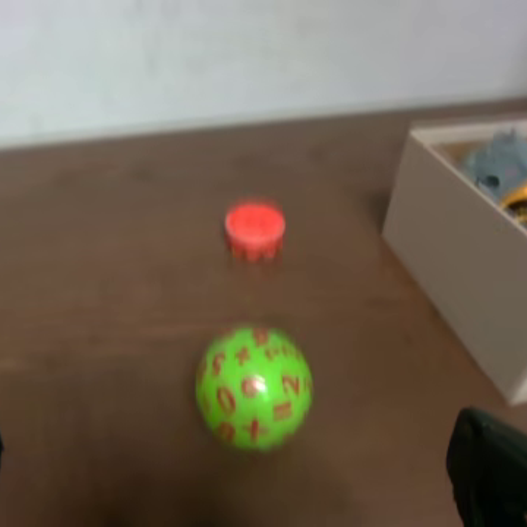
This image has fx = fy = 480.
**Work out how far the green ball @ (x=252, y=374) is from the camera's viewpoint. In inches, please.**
9.5 inches

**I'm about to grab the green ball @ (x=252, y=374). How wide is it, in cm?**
6.1 centimetres

